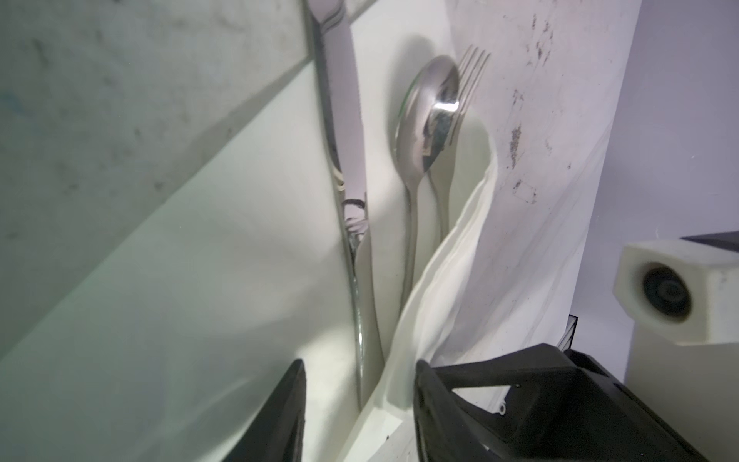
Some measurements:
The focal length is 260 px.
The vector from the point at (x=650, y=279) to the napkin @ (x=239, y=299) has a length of 0.160 m.
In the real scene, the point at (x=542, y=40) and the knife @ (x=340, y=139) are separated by 0.189 m, point to point.
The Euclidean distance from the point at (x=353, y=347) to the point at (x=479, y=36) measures 0.159 m.
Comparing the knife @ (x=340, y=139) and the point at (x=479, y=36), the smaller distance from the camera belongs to the knife @ (x=340, y=139).
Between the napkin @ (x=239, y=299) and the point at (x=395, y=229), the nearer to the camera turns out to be the napkin @ (x=239, y=299).
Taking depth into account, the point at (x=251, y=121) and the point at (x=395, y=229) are 0.073 m apart.
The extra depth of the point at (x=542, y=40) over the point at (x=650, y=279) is 0.076 m.
